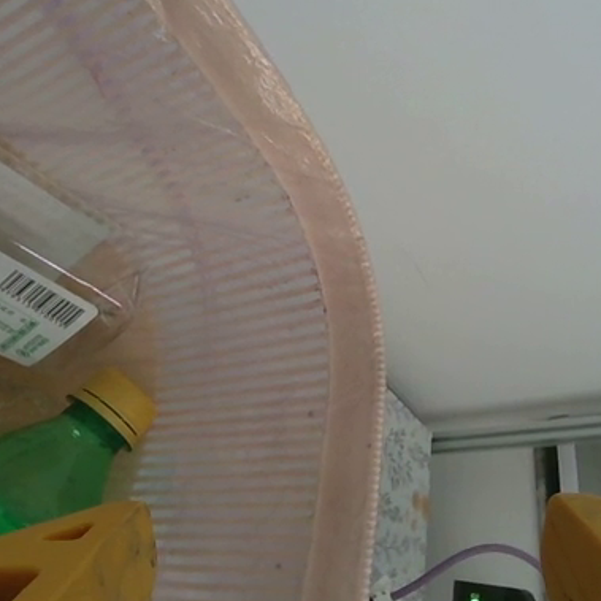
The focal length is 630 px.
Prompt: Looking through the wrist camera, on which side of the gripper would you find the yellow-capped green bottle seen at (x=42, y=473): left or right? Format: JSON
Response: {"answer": "left"}

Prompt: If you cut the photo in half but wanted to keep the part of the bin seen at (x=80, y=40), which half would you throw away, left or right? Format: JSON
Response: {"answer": "right"}

